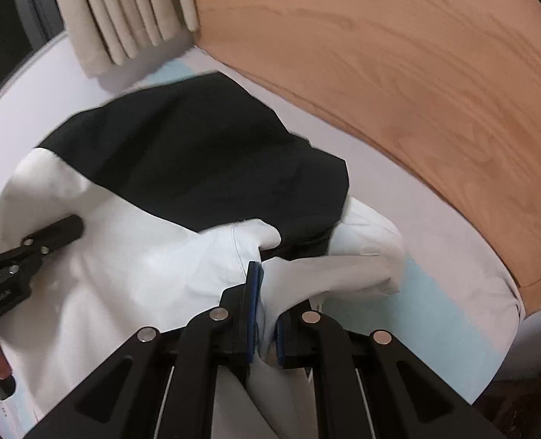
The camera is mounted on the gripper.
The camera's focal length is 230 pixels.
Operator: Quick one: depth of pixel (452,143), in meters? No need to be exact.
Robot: 0.23 meters
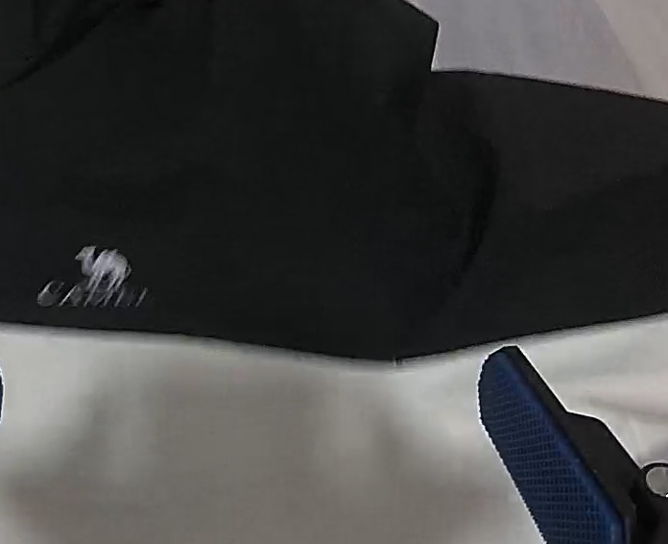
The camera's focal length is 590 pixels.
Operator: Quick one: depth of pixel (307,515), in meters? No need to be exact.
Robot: 0.20 meters
